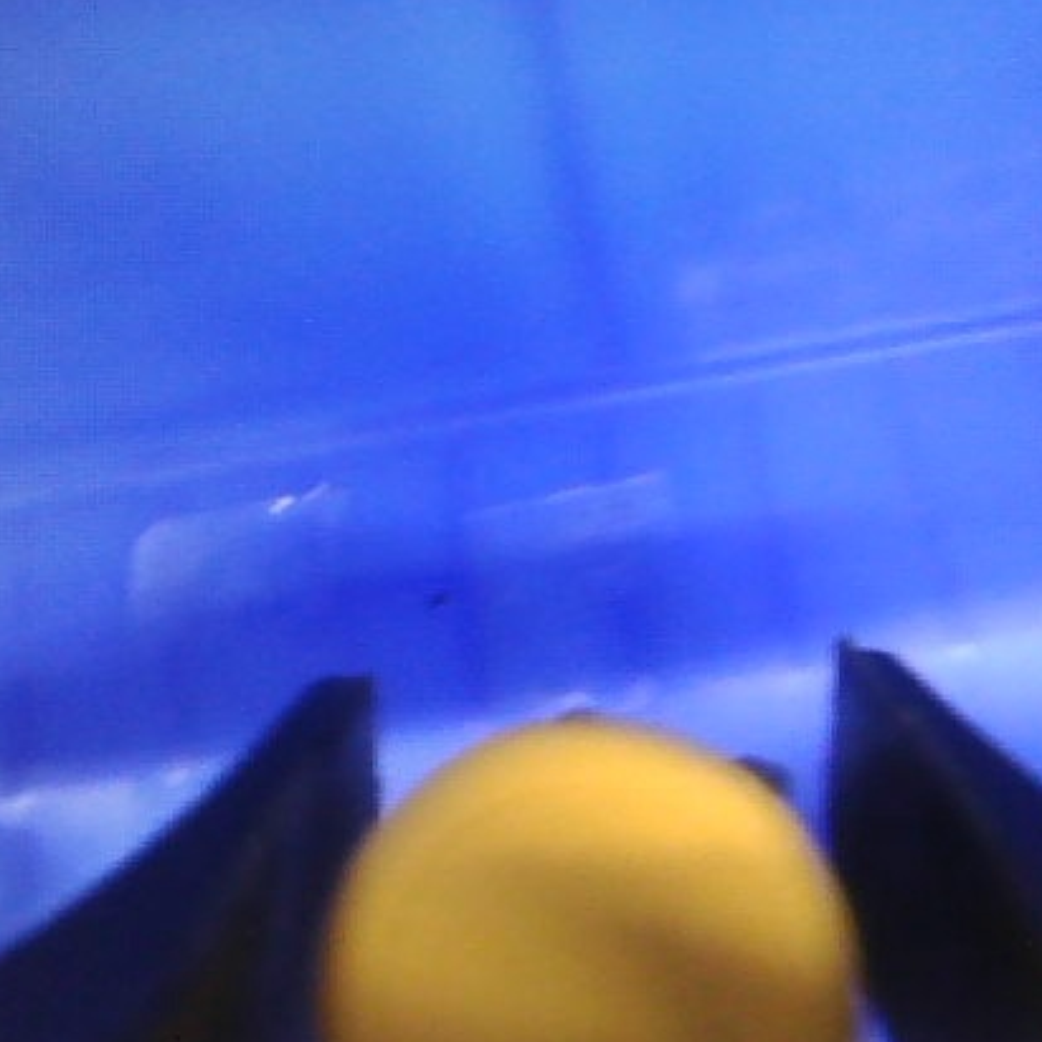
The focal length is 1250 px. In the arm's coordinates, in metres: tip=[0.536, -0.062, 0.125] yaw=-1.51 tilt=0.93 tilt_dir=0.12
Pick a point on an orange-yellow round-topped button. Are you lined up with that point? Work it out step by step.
Orange-yellow round-topped button: at (589, 888)
Where the gripper would land if lowered straight down: (609, 757)
Offset right in the picture: about 0.000 m
Offset up in the picture: about -0.016 m
Picture right, in the arm's axes = (cos(yaw), sin(yaw)) = (cos(-1.51), sin(-1.51)) = (0.061, -0.998)
Picture up, in the arm's axes = (-sin(yaw), cos(yaw)) = (0.998, 0.061)
Move = offset right * picture right + offset up * picture up = 0.000 * (0.061, -0.998) + (-0.016) * (0.998, 0.061) = (-0.016, -0.001) m
Goal = tip + move = (0.536, -0.062) + (-0.016, -0.001) = (0.520, -0.063) m
Distance to move = sqrt((-0.016)^2 + (-0.001)^2) = 0.016 m
Lined up (within 0.02 m)? 0.016 < 0.02, so yes
